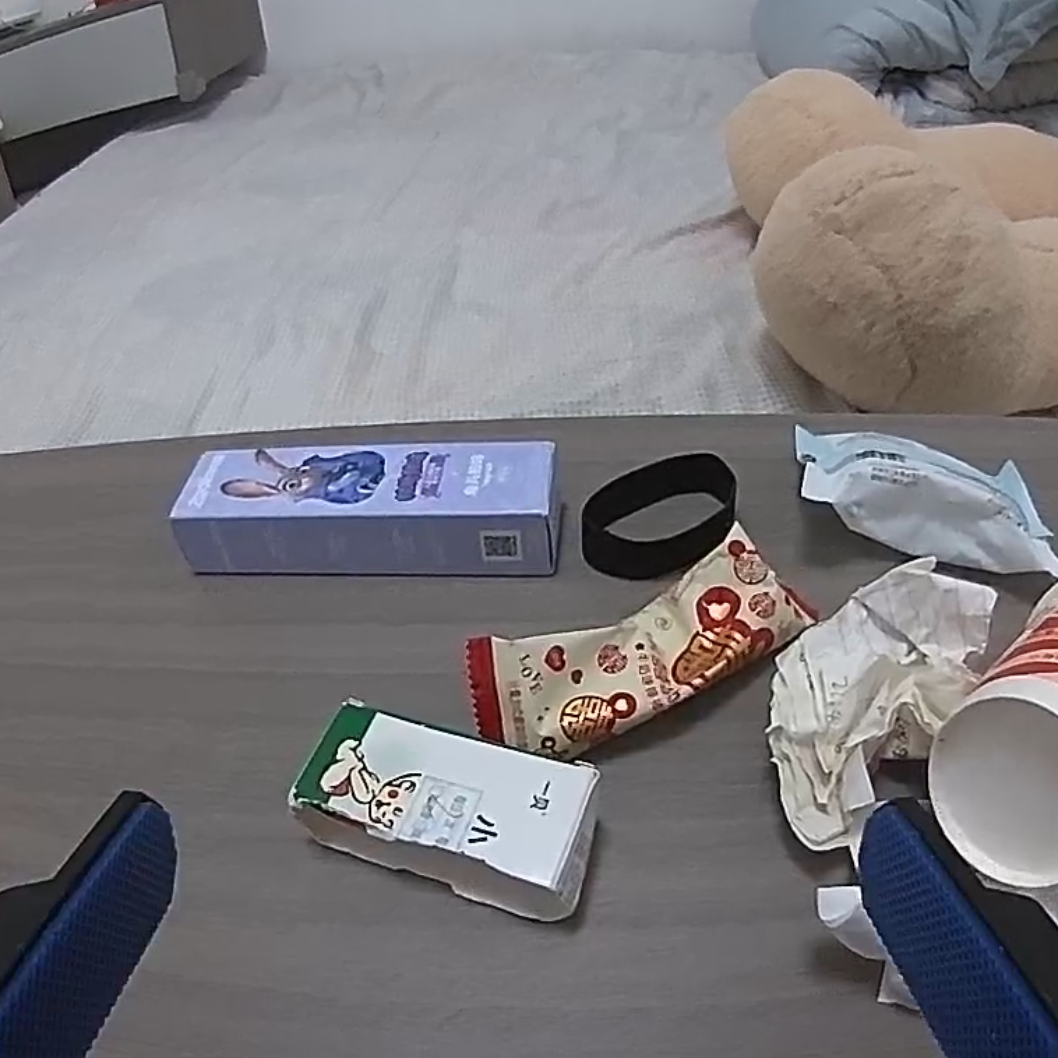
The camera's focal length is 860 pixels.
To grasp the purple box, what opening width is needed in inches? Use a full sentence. The purple box measures 2.0in across.
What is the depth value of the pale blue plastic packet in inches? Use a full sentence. The distance between the camera and the pale blue plastic packet comes out to 11.7in.
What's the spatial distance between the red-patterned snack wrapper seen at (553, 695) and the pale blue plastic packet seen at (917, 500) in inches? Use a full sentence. The vector from the red-patterned snack wrapper seen at (553, 695) to the pale blue plastic packet seen at (917, 500) has a length of 6.2in.
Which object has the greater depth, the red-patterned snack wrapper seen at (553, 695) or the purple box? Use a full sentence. Of the red-patterned snack wrapper seen at (553, 695) and the purple box, the more remote from the camera is the purple box.
